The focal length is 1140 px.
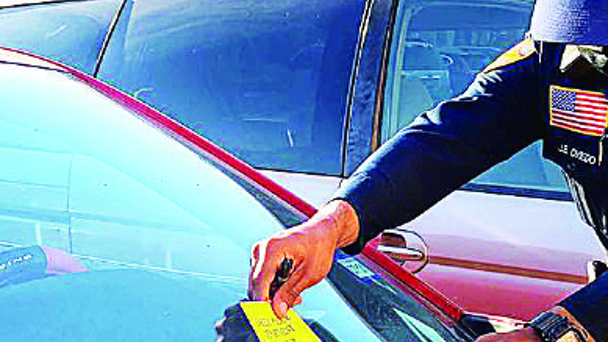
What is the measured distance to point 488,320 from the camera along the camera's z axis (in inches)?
81.5

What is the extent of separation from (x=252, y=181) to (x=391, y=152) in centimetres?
30

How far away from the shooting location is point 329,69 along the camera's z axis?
339 cm

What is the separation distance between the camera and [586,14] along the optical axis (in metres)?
1.99

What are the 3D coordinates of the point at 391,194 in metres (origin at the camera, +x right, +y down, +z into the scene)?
(0.17, 0.05, 2.21)

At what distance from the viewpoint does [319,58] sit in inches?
135

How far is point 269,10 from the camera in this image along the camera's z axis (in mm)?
3627

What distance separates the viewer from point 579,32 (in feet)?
6.55

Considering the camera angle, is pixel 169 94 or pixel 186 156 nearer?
pixel 186 156

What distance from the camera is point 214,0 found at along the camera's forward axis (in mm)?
3796

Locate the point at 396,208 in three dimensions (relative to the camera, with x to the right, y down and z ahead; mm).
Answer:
(178, 72, 2207)

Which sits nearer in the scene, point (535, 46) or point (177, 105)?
point (535, 46)

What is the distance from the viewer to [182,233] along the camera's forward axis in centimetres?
194

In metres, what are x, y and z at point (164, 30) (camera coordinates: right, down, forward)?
(-0.47, -0.47, 3.86)

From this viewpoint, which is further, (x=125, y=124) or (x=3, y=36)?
(x=3, y=36)

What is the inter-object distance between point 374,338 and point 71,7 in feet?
8.86

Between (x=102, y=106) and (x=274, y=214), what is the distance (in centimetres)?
38

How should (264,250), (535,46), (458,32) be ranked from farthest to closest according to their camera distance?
(458,32)
(535,46)
(264,250)

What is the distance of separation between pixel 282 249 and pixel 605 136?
76 cm

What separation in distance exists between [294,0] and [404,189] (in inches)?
57.9

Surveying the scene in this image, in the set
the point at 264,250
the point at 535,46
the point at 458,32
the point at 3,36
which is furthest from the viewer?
the point at 3,36

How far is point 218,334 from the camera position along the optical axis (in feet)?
5.45

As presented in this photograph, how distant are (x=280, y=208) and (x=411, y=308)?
0.32 meters
